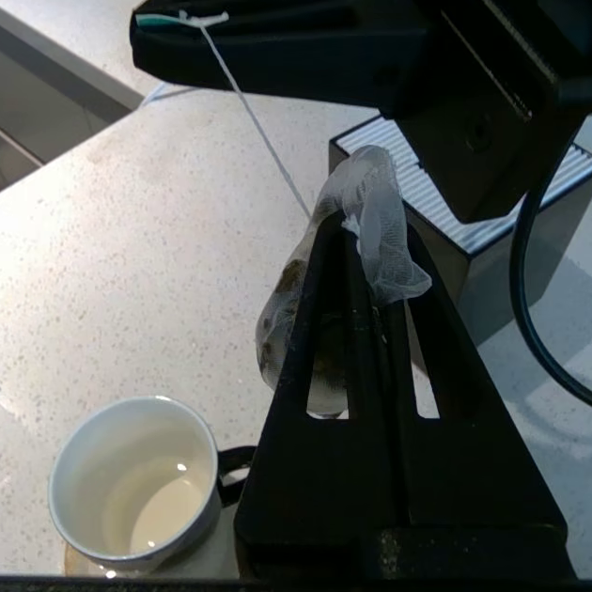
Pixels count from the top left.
1. How much jaw opening does the cup require? Use centimetres. Number only.
9.1
